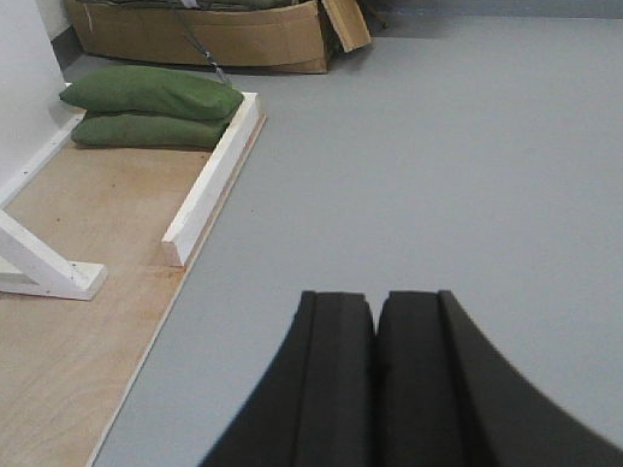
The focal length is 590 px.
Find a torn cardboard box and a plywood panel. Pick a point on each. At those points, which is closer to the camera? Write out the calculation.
Torn cardboard box: at (209, 34), depth ≈ 202.5 cm
Plywood panel: at (64, 329), depth ≈ 122.1 cm
Comparison: 122.1 < 202.5
Closer to the camera: plywood panel
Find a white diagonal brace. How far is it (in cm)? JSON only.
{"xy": [34, 261], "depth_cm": 123.0}
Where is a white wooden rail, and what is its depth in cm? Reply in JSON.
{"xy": [214, 178], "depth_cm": 151.8}
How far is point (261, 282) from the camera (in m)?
1.329
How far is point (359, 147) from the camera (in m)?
1.745
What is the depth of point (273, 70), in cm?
213.5
